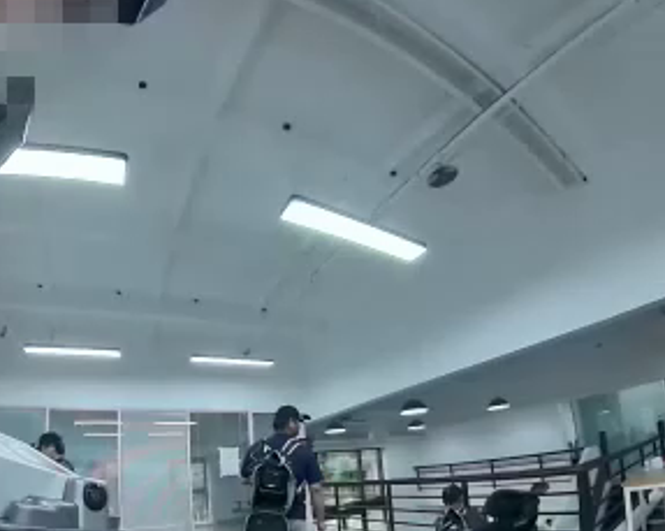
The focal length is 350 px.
Depth comparison of the surface at (612, 212) and the surface at (499, 316): the farther is the surface at (499, 316).
The actual distance between the surface at (499, 316) and the surface at (612, 212) is close to 1.44 m.
From the viewpoint of this photo, the surface at (267, 237) is 3.88 m away.
The surface at (316, 124) appears at a camera distance of 2.80 m.
The surface at (59, 321) is at a depth of 4.34 m.
